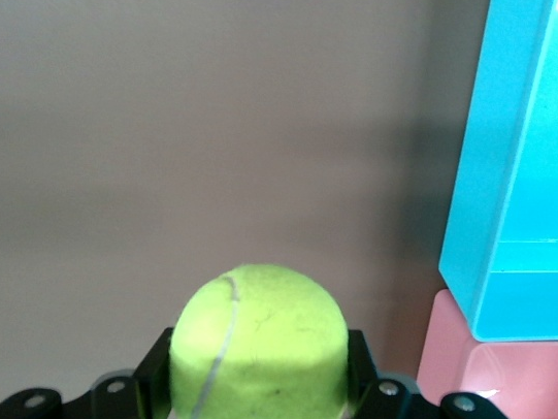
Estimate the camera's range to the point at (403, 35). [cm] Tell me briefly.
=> 34.4 centimetres.
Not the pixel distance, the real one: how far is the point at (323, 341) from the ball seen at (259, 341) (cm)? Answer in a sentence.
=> I'd say 2.2 centimetres.
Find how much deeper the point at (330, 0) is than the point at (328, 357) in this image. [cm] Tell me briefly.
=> About 19.5 centimetres.
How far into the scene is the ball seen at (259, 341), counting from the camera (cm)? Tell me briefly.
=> Looks like 13.2 centimetres.
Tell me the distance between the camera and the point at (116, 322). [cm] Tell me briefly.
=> 44.5 centimetres or so.
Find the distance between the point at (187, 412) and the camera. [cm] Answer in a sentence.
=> It's roughly 13.2 centimetres from the lens.
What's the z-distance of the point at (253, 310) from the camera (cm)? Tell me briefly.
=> 13.7 centimetres.
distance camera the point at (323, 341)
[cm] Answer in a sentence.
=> I'd estimate 13.7 centimetres.
